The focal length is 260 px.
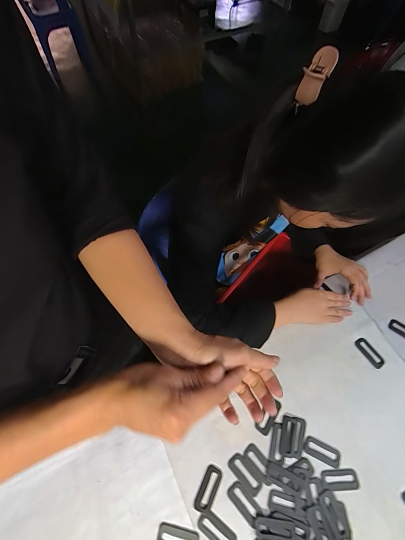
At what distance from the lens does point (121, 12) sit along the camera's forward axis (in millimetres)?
1584

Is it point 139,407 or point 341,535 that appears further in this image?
point 341,535

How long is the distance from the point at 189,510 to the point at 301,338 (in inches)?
13.26

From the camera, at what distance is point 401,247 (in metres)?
0.646

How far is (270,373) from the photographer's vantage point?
12.17 inches

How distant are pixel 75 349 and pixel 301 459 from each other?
39.9 centimetres

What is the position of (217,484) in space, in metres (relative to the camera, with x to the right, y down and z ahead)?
(0.023, 0.336, 0.404)

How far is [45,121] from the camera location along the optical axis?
0.195 meters

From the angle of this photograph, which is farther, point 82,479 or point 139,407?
point 82,479

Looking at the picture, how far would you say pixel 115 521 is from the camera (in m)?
0.379

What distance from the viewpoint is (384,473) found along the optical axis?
0.424m

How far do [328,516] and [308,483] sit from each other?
4.7 cm

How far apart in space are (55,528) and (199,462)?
225 millimetres

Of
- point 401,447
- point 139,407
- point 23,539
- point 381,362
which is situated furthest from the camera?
point 381,362

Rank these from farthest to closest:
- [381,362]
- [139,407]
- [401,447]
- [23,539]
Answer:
[381,362] > [401,447] > [23,539] > [139,407]

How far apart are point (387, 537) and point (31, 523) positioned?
528mm

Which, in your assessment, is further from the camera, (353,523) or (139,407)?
(353,523)

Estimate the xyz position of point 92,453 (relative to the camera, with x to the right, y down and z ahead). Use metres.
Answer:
(-0.177, 0.296, 0.415)

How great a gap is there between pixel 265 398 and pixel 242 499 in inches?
8.93

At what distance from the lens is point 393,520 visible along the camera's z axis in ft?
1.306

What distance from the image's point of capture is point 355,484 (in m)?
0.414

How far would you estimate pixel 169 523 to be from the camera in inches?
14.96

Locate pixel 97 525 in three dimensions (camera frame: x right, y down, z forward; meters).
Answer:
(-0.155, 0.376, 0.376)
